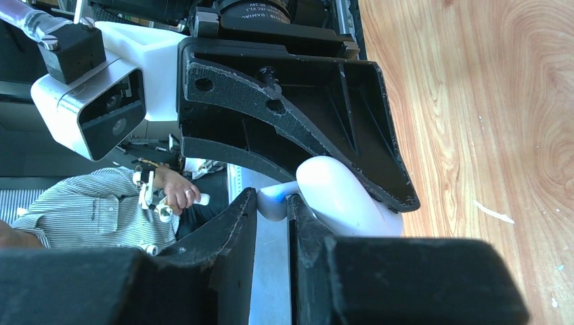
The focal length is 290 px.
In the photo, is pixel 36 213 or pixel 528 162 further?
pixel 36 213

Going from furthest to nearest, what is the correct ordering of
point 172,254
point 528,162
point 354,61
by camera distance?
point 528,162
point 354,61
point 172,254

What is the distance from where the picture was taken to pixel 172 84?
155 millimetres

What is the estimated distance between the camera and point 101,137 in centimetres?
14.2

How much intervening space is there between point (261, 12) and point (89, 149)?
11.6cm

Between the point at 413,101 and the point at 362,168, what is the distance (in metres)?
0.223

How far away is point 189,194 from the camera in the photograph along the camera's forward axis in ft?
2.725

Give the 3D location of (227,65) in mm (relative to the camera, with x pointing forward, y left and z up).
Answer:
(129, 25, 43)

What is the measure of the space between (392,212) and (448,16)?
0.250 m

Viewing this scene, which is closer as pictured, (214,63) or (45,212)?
(214,63)

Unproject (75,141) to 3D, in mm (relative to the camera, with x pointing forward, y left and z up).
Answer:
(133, 96, 9)

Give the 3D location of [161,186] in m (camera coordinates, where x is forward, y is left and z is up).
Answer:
(0.825, 0.349, -0.073)

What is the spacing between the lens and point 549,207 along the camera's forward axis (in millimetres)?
212

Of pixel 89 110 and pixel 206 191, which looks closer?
pixel 89 110

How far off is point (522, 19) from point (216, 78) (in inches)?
10.09

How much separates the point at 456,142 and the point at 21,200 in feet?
12.227

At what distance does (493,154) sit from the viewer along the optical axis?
0.246 meters

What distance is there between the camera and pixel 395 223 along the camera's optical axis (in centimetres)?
13.1

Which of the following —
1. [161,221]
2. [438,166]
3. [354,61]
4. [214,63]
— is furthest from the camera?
[161,221]

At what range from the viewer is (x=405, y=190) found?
0.137 meters

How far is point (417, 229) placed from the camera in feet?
1.015

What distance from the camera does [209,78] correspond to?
12.2 centimetres

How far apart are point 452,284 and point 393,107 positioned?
1.115ft
